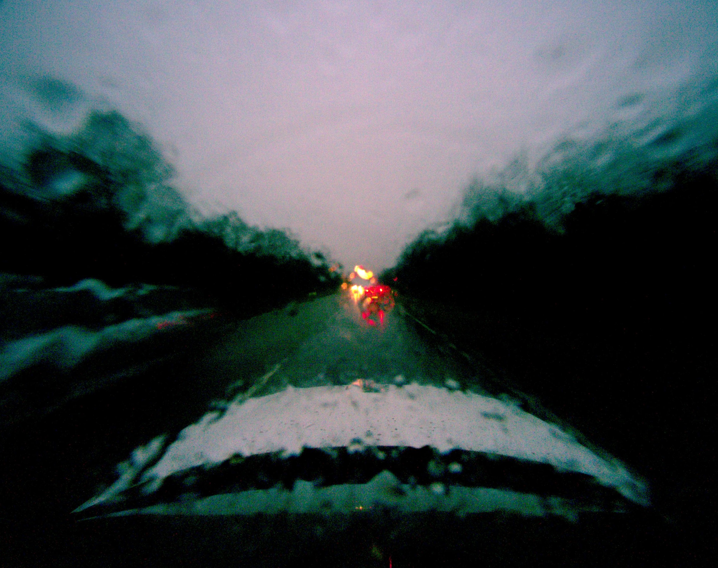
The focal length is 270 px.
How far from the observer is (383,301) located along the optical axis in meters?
21.8

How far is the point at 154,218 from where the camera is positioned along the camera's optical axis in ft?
46.0

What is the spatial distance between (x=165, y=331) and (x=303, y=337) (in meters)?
4.35

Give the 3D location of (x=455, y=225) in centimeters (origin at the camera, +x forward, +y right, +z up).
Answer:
(1989, 680, 413)

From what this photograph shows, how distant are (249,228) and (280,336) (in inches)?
797

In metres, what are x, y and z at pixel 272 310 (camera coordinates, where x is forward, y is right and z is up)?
(16.43, -5.59, -1.70)

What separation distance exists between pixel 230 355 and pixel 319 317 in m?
7.13

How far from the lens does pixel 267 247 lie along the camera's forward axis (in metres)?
26.4

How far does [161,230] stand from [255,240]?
11893mm

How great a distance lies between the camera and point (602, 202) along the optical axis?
12.8m

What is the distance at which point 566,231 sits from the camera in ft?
43.2

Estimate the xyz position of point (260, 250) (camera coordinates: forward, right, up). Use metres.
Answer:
(25.99, -9.99, 3.04)

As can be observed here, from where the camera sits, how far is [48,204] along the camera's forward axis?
29.1 feet

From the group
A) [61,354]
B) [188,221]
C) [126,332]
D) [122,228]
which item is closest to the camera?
[61,354]

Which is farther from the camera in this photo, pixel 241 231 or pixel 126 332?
pixel 241 231

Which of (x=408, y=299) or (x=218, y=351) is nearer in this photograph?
(x=218, y=351)

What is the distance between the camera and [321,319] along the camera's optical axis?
1182 cm

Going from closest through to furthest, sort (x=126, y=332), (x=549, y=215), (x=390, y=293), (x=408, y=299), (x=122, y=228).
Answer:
(x=126, y=332)
(x=122, y=228)
(x=549, y=215)
(x=408, y=299)
(x=390, y=293)

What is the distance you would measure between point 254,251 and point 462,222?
18.9m

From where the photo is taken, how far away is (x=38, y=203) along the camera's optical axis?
9057 mm

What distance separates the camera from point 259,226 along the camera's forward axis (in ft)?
83.7

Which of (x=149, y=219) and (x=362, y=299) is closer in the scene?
(x=149, y=219)

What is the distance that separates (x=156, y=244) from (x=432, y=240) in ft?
100
